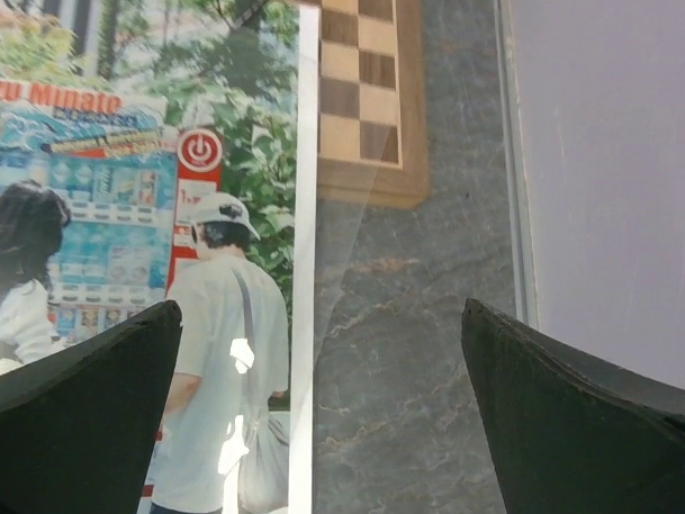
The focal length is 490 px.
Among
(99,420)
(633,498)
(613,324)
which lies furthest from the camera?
(613,324)

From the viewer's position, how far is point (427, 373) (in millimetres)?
349

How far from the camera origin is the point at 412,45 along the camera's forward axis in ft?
1.273

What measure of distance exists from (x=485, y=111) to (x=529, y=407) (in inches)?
14.66

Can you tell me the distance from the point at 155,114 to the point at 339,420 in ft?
0.750

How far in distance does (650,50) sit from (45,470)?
0.419 meters

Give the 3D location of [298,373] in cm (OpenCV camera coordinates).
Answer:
(-2.7, 7.2, 30.0)

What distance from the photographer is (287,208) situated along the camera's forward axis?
1.030 feet

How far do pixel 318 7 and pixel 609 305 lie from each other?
1.017 feet

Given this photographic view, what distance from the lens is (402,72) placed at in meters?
0.378

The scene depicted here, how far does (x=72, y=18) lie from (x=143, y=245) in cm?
15.0

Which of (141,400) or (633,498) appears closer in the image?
(633,498)

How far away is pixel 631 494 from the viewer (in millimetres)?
69

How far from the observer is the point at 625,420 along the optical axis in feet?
0.231

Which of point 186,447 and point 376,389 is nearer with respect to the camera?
point 186,447

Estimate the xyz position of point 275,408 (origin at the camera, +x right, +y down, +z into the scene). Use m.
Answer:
(-0.041, 0.092, 0.292)

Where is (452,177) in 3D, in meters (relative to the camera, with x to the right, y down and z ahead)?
(0.089, -0.065, 0.399)

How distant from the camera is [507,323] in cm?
12.0

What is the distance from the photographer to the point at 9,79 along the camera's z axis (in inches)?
10.84

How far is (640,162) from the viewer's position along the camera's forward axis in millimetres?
347

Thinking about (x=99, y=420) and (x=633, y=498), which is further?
(x=99, y=420)

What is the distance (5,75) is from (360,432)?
31.1cm

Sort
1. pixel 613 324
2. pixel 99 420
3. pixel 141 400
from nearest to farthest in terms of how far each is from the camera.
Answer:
pixel 99 420
pixel 141 400
pixel 613 324
